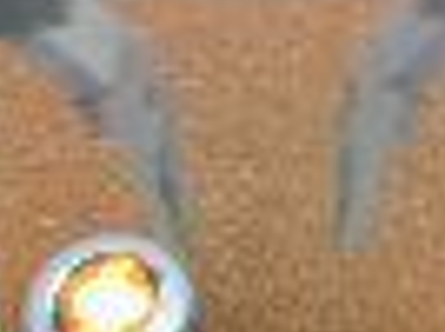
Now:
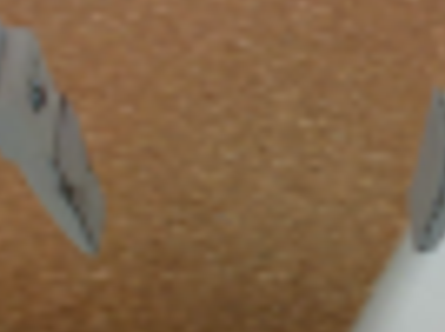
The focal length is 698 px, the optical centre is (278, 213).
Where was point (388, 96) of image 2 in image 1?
out of view
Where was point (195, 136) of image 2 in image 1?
out of view
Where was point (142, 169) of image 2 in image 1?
out of view
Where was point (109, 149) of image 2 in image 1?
[441, 237]
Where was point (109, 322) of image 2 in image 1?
out of view
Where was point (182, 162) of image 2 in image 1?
out of view
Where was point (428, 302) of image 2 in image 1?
out of view
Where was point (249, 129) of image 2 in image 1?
out of view
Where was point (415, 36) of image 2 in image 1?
out of view
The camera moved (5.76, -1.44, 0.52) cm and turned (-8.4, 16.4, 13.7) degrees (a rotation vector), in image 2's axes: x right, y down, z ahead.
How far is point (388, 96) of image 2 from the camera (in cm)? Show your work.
In image 1: out of view, so can't triangulate
Depth by eye ≈ 38.6 cm
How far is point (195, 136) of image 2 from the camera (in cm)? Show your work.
In image 1: out of view, so can't triangulate
Depth by eye ≈ 35.3 cm
